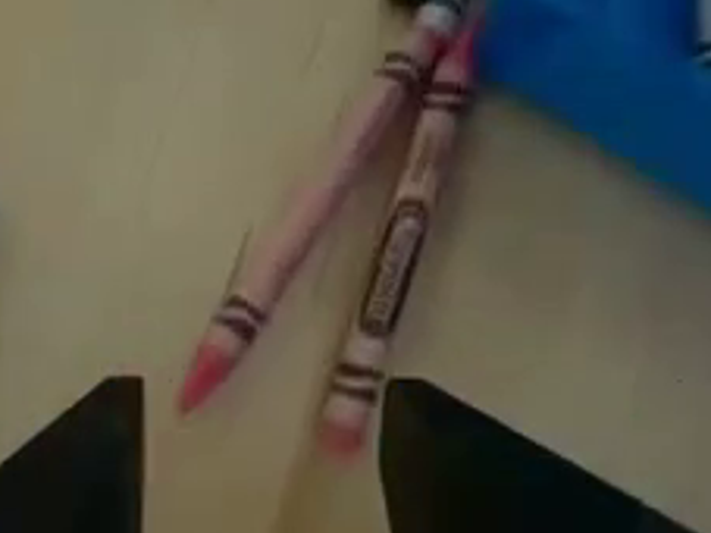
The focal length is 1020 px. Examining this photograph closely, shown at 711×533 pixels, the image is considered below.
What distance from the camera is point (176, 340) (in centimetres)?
19.8

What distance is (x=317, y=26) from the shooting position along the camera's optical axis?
0.22 metres

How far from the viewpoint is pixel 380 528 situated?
0.653ft

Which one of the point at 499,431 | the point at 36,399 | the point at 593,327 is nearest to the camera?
the point at 499,431

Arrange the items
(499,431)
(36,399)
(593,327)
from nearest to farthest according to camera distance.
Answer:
(499,431) → (36,399) → (593,327)

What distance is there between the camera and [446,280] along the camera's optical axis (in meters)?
0.21

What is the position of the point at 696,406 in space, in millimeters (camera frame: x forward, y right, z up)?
(216, 66, -28)

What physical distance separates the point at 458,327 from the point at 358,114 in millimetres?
47

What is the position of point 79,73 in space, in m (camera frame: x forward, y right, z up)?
(0.205, -0.057, 0.040)

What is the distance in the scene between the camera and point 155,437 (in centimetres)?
19.4

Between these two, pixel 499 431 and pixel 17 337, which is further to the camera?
pixel 17 337

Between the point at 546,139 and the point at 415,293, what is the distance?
0.143 ft

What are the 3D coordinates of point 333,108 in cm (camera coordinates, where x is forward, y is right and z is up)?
(21.3, -0.5, 3.3)

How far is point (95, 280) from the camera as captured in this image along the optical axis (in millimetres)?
197

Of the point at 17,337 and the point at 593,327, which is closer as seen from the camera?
the point at 17,337

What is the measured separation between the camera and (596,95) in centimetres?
19.3

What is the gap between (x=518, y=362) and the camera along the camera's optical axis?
0.21 m

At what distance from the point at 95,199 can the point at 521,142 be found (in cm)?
8.9

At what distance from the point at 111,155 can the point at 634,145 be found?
103 millimetres

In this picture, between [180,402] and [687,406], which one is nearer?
[180,402]

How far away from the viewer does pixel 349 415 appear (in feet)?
0.64

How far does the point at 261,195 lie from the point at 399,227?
0.093 ft
